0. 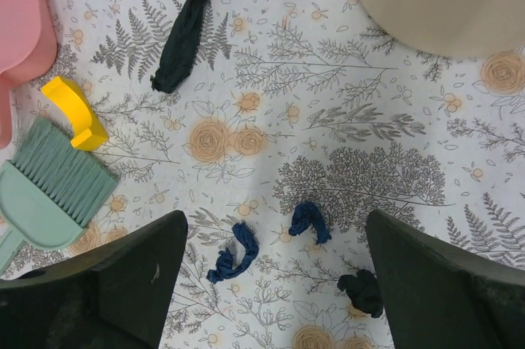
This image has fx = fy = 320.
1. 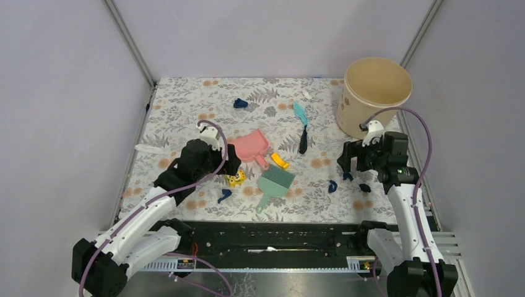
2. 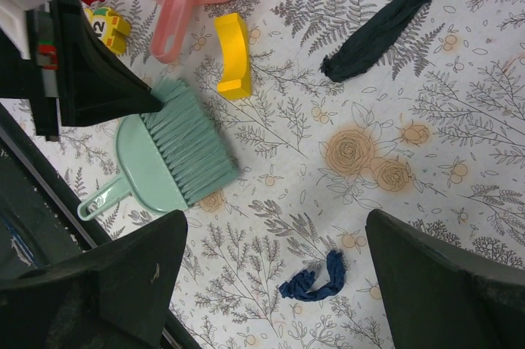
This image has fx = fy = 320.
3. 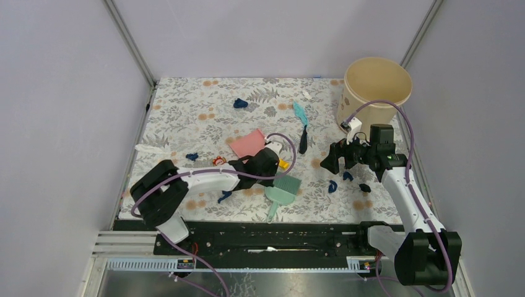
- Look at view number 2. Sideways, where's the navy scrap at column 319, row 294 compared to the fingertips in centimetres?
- 3.6 centimeters to the right
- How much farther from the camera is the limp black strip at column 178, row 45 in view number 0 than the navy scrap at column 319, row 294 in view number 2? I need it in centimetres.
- 4.4 centimeters
